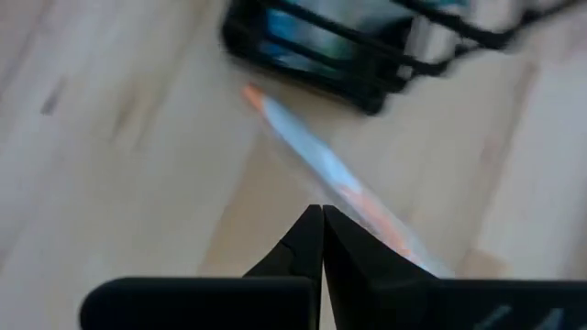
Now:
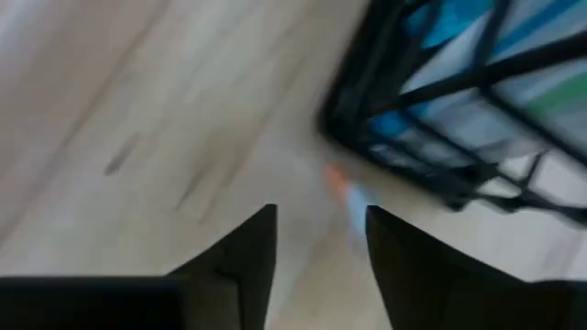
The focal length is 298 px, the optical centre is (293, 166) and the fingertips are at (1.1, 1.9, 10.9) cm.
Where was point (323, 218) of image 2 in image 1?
[247, 143]
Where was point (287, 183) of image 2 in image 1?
[211, 110]
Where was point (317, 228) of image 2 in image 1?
[242, 154]
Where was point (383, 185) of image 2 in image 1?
[306, 101]
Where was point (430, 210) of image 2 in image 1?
[354, 120]
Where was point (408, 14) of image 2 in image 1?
out of view
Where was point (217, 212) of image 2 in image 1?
[148, 142]
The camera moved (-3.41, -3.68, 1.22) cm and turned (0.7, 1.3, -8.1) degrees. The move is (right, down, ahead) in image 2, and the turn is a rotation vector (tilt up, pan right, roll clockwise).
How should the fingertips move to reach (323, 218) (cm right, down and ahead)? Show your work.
In image 1: (247, 143)
Lens distortion: small
Without the rotation = (247, 143) rotated by (-0.7, -1.3, 8.1) degrees = (244, 140)
Disparity in x = 244 − 323 = -79 px
Pixels from centre = 244 − 293 = -49 px
Depth = (focal length × move right − pixels from centre × move ahead) / disparity = (298 × (-3.41) − (-49) × 1.22) / (-79) = (-1016.18 − (-59.78)) / (-79) = -956.4 / (-79) = 12.1 cm
Right of the camera = (x − centre x) × depth / focal length = (323 − 293) × 12.1 / 298 = 1.2 cm
Down from the camera = (y − centre y) × depth / focal length = (218 − 166) × 12.1 / 298 = 2.1 cm
Offset = (right, down, depth) − fingertips = (1.2, 2.1, 12.1) − (1.1, 1.9, 10.9) = (0.1, 0.2, 1.2) cm
Between the fingers? maybe
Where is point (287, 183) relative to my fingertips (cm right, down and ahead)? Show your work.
In image 1: (211, 110)
Lens distortion: small
Without the rotation = (211, 110) rotated by (-0.7, -1.3, 8.1) degrees = (212, 102)
Disparity in y = 102 − 183 = -81 px
Pixels from centre = 102 − 166 = -64 px
Depth = (focal length × move down − pixels from centre × move ahead) / disparity = (298 × (-3.68) − (-64) × 1.22) / (-81) = (-1096.64 − (-78.08)) / (-81) = -1018.56 / (-81) = 12.6 cm
Right of the camera = (x − centre x) × depth / focal length = (287 − 293) × 12.6 / 298 = -0.3 cm
Down from the camera = (y − centre y) × depth / focal length = (183 − 166) × 12.6 / 298 = 0.7 cm
Offset = (right, down, depth) − fingertips = (-0.3, 0.7, 12.6) − (1.1, 1.9, 10.9) = (-1.4, -1.2, 1.7) cm
Between the fingers? no
